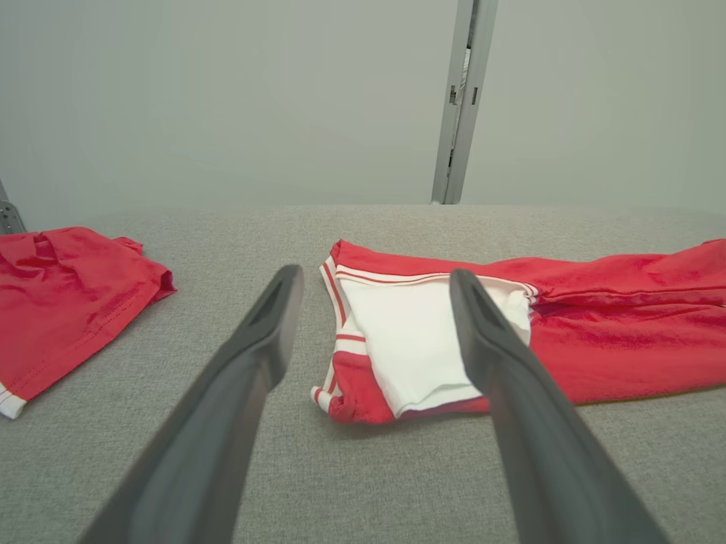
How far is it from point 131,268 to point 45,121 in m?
0.690

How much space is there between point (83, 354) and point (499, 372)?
287 mm

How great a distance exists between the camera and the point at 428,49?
0.724 meters

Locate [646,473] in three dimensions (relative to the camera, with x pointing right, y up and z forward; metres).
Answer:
(0.170, -0.121, 0.218)

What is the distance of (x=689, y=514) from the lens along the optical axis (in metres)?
0.203

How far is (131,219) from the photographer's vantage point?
456 millimetres

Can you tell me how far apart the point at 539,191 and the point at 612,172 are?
184 millimetres

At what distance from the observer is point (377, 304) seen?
278mm

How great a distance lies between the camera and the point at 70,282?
29.9cm

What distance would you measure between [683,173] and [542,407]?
1.167 meters

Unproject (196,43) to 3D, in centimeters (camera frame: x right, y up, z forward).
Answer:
(-31.9, 43.9, 68.2)

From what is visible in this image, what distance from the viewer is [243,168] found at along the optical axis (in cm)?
81.7

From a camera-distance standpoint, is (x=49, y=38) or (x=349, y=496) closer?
(x=349, y=496)

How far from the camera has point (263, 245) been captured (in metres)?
0.396

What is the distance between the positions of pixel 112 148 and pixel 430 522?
0.900 metres

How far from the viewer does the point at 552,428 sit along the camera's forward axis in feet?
0.206

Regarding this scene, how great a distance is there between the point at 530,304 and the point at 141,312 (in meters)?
0.307

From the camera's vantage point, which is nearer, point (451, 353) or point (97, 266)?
point (451, 353)

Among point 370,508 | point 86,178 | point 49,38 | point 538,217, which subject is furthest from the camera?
point 86,178

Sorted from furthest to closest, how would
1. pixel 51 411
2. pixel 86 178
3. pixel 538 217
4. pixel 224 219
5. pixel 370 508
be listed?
pixel 86 178, pixel 538 217, pixel 224 219, pixel 51 411, pixel 370 508

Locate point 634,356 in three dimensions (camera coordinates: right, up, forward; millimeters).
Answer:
(201, -62, 271)

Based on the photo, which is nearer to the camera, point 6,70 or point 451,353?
point 451,353

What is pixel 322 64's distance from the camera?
72.2cm
